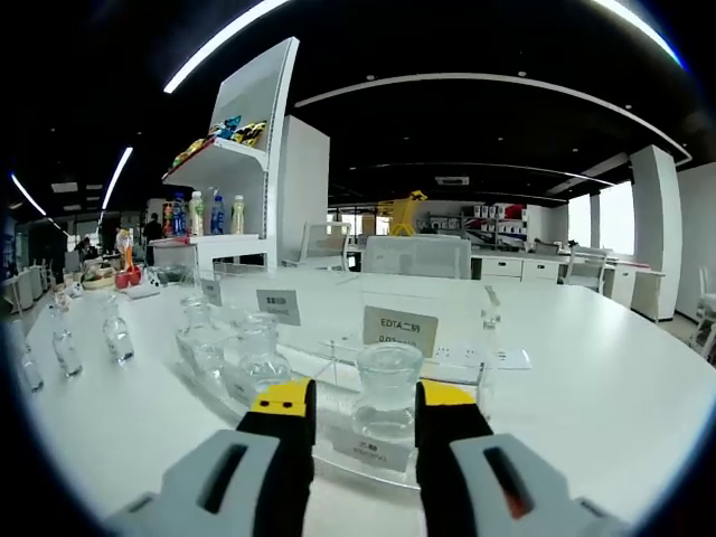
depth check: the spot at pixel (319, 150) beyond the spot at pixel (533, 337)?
Yep
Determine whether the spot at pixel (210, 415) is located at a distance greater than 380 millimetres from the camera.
Nope
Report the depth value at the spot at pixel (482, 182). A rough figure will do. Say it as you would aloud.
Four thousand nine hundred eighty-four millimetres
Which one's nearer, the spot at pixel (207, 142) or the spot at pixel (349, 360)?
The spot at pixel (349, 360)
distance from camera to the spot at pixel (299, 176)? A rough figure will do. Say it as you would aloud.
Two thousand eight hundred sixty-eight millimetres
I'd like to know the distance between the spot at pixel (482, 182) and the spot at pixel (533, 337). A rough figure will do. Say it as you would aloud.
Five thousand seven hundred sixty-three millimetres
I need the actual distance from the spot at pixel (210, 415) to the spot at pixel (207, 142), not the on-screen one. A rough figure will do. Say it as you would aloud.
Nine hundred twelve millimetres
